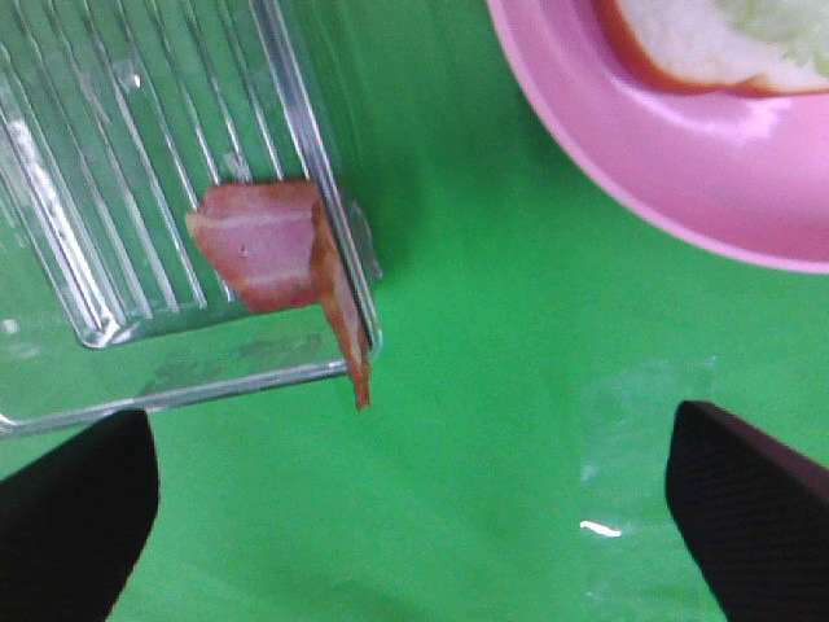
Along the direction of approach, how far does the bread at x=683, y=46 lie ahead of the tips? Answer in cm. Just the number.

9

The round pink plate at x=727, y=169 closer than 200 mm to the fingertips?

Yes.

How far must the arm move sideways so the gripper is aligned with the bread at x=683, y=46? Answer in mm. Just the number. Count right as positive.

+76

